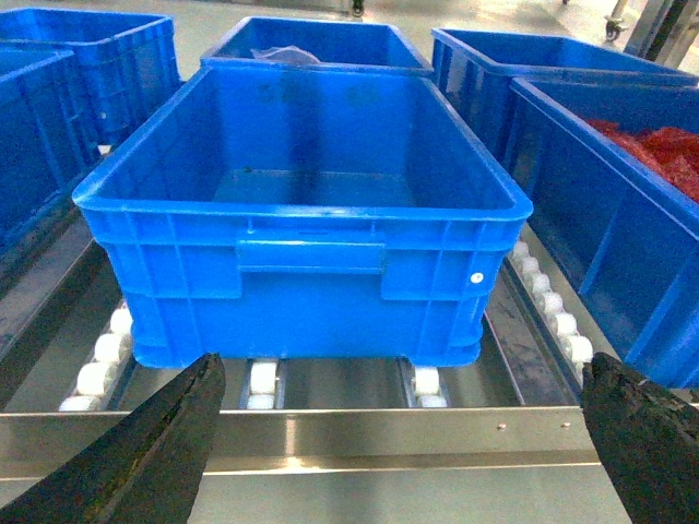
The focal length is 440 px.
What's the camera depth reading for the spot at (154, 64)?
A. 42.8 cm
B. 87.8 cm
C. 125.7 cm
D. 61.3 cm
B
Pick the nearer of the spot at (2, 259) and the spot at (80, 95).
A. the spot at (80, 95)
B. the spot at (2, 259)
B
Estimate the real-world distance between the spot at (379, 28) and the spot at (2, 259).
A. 84.3 cm
B. 41.4 cm
A
Need to know the nearer one: the spot at (48, 240) or the spot at (215, 95).
A. the spot at (215, 95)
B. the spot at (48, 240)
B
Camera-to-spot at (212, 342) range?
A. 36.6 cm
B. 7.0 cm
C. 21.0 cm
D. 12.1 cm
A
What distance separates the spot at (379, 28) from the camera?
A. 96.6 cm
B. 169.7 cm
A
What is the distance between the spot at (154, 64) and the spot at (212, 342), measured point to point?
A. 75.8 cm
B. 155.8 cm
C. 320.3 cm
A
Roughly how far is the spot at (215, 95) from the spot at (48, 240) in the actual scene?
A. 6.9 cm
B. 29.0 cm
C. 14.2 cm
B
